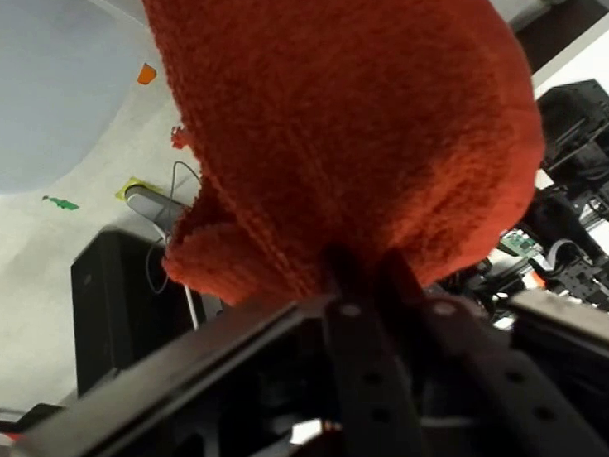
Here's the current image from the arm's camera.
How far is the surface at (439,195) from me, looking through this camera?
0.168 metres.

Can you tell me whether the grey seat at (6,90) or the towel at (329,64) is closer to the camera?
The towel.

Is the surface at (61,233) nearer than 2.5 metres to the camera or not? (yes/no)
Yes.

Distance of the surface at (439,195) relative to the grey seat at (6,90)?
0.774 metres.

